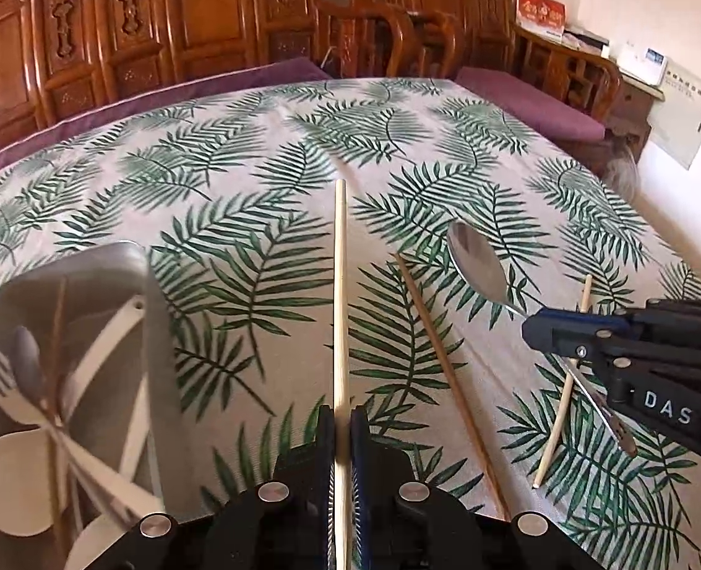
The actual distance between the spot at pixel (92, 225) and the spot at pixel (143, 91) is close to 93.0 cm.
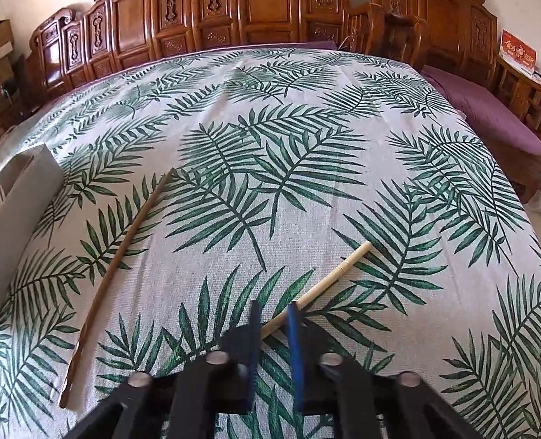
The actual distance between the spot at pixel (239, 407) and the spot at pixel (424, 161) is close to 24.5 cm.
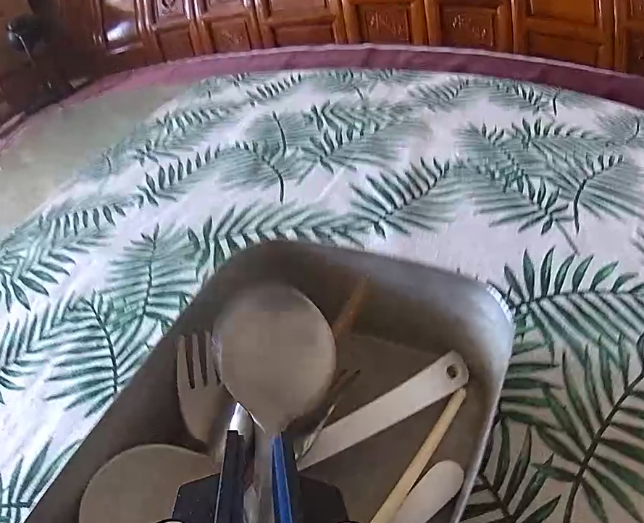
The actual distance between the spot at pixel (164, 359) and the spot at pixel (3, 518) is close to 13.2 cm.
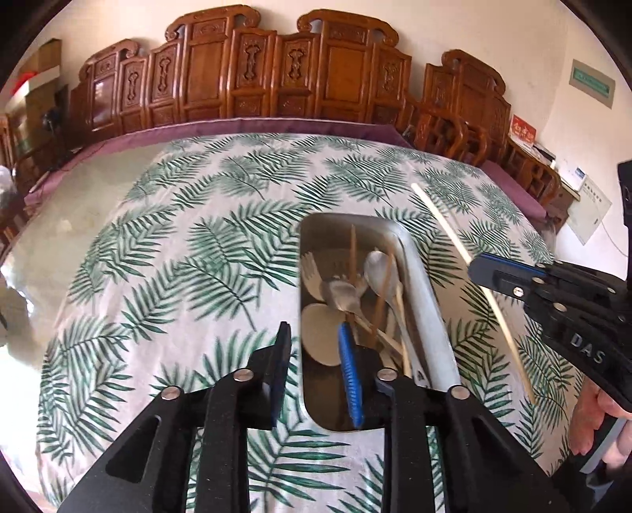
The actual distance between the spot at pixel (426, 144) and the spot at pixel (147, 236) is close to 104.4 cm.
